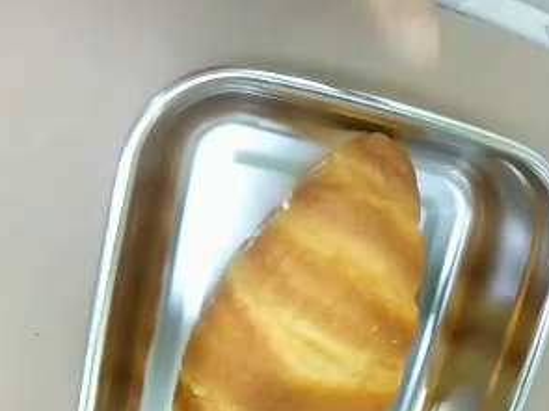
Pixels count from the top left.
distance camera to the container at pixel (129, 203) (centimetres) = 17.2
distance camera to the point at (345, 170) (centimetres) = 19.3
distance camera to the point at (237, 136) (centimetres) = 21.7
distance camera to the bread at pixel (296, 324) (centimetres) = 18.4
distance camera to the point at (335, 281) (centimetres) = 18.5
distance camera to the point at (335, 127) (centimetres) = 21.3
